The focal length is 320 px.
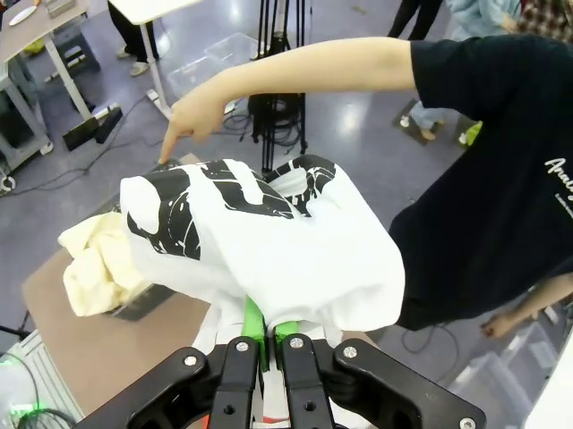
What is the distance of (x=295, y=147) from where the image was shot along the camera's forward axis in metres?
1.925

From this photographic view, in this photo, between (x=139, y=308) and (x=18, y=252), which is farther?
(x=18, y=252)

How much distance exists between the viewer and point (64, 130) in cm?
193.0

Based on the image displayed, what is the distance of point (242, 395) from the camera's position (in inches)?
3.13

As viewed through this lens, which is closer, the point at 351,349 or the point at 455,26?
the point at 351,349

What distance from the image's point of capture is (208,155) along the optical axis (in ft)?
6.177

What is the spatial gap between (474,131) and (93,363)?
7.828 ft

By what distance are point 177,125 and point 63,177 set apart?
1.845 metres

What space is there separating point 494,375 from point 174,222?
72.82 inches

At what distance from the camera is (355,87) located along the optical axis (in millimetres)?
449

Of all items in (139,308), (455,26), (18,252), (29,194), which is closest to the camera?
(139,308)

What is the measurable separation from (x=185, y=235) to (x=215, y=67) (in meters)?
2.289

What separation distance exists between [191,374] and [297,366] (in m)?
0.032

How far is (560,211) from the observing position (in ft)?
1.155

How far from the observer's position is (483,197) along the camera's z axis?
18.85 inches

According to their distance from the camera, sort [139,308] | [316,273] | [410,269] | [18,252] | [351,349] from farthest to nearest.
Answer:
[18,252] > [410,269] > [139,308] > [316,273] > [351,349]

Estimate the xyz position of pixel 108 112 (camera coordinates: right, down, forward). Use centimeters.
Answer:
(-123.8, -77.6, 194.1)

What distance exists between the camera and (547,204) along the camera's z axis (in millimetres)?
366

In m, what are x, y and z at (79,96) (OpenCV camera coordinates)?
(-1.360, -0.836, 1.714)

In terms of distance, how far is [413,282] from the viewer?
0.758 m

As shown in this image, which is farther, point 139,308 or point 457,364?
point 457,364

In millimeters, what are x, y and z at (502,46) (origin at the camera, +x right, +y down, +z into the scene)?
(299, -247, 331)

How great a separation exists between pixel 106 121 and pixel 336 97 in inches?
63.09
